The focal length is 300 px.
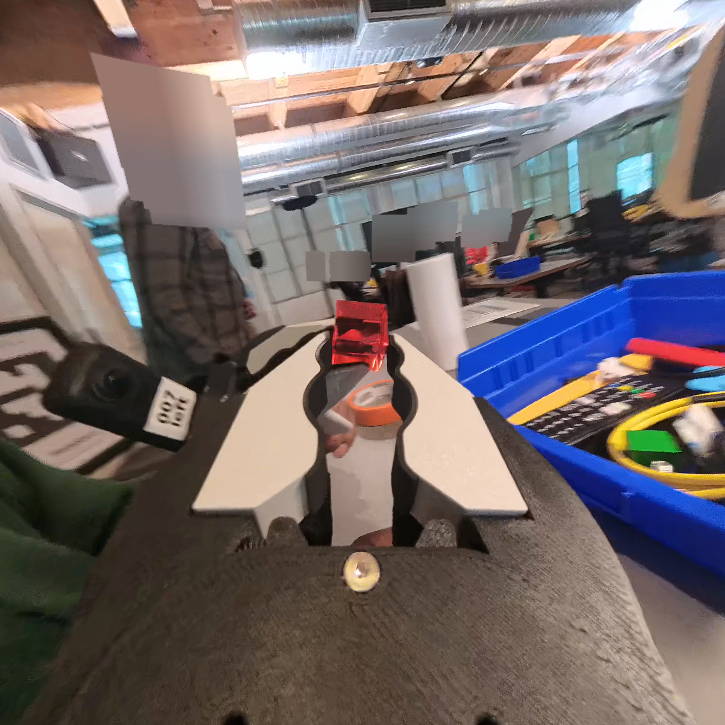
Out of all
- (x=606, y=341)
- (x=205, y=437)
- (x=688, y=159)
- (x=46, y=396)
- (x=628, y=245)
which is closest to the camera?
(x=205, y=437)

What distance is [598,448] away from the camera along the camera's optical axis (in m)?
0.260

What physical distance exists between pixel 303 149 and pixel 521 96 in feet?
12.109

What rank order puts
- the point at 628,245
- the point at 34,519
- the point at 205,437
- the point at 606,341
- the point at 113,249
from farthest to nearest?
the point at 113,249, the point at 628,245, the point at 606,341, the point at 34,519, the point at 205,437

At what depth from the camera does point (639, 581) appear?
17.1 cm

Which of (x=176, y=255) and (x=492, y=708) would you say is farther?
(x=176, y=255)

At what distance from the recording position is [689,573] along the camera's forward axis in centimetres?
16.9

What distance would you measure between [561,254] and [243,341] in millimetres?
5255

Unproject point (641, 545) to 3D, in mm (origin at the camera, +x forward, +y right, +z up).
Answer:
(188, 172, -113)

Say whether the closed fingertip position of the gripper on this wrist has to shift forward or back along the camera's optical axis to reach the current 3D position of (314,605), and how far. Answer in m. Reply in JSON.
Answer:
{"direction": "back", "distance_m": 0.107}

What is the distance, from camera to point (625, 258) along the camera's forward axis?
378.7 cm

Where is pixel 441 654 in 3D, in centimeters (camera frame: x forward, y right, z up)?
(4.2, 1.1, -4.0)

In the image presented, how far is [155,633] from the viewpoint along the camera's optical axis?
4.3 cm

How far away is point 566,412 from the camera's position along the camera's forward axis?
0.929 ft

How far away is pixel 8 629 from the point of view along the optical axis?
0.186 m

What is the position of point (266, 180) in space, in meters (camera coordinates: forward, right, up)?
(4.909, -1.545, 2.941)

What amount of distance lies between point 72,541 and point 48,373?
422 mm

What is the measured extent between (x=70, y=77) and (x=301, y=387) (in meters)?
3.666

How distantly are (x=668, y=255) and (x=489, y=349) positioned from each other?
4.493 m

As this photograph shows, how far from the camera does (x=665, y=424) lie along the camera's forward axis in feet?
0.865

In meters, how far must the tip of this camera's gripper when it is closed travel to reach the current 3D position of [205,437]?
0.091

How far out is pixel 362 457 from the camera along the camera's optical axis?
35.1cm

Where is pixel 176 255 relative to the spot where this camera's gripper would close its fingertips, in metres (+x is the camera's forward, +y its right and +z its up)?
(0.144, -0.180, 0.090)

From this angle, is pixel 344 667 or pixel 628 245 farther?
pixel 628 245

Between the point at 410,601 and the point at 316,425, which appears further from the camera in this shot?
the point at 316,425

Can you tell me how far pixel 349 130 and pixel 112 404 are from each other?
17.709ft

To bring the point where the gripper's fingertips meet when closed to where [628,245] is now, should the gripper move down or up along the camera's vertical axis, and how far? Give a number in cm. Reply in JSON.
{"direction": "up", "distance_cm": 124.1}
